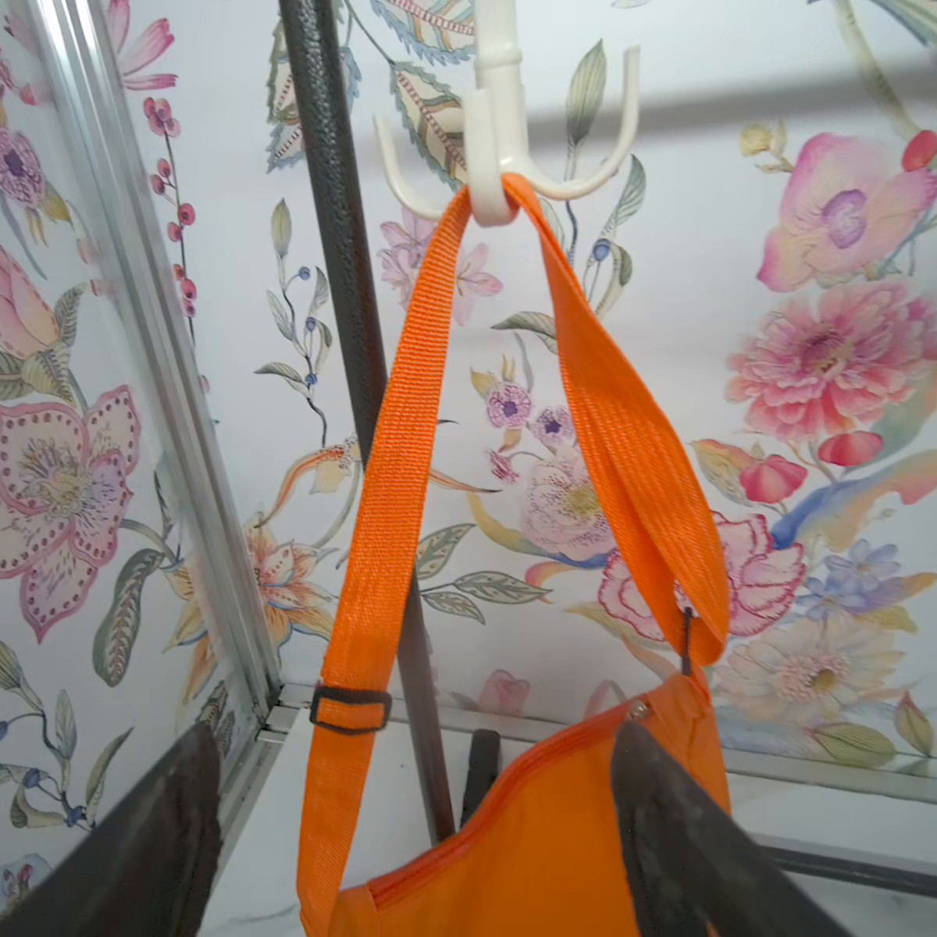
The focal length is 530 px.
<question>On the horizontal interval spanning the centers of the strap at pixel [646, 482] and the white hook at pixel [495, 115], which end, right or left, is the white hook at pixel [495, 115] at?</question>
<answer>left</answer>
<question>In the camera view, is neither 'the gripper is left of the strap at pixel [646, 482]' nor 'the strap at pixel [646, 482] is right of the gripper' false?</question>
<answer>yes</answer>
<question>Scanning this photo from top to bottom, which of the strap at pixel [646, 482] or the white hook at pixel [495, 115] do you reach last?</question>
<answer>the strap</answer>
